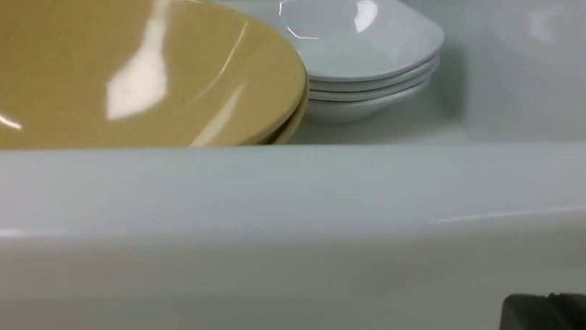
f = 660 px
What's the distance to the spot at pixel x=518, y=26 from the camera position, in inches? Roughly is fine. 14 inches
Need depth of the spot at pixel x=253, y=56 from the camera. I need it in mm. 330 millimetres
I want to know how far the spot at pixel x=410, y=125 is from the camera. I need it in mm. 422 millimetres
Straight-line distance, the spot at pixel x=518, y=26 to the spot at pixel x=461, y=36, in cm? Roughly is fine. 9 centimetres
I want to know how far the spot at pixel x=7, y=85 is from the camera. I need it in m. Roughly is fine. 0.34 metres
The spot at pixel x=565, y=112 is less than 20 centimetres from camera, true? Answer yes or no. No
